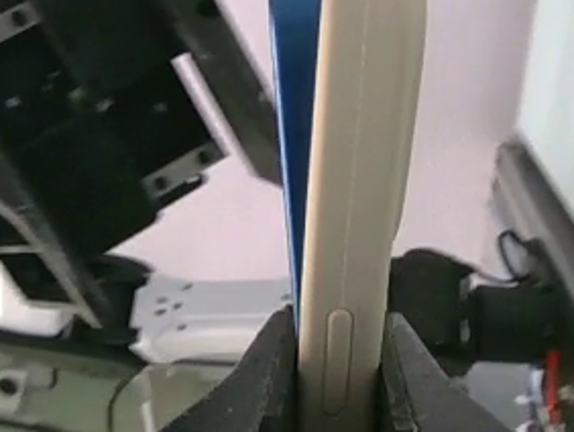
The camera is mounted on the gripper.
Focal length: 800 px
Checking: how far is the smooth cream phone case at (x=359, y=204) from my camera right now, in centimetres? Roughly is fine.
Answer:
10 centimetres
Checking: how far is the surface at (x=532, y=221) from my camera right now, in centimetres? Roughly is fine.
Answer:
71 centimetres
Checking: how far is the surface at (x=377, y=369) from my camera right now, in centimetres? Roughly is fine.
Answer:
11 centimetres
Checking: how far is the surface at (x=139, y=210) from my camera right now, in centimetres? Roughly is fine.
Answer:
32 centimetres
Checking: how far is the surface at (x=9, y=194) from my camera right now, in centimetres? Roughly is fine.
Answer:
27 centimetres
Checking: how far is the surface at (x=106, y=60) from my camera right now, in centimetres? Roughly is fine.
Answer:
31 centimetres
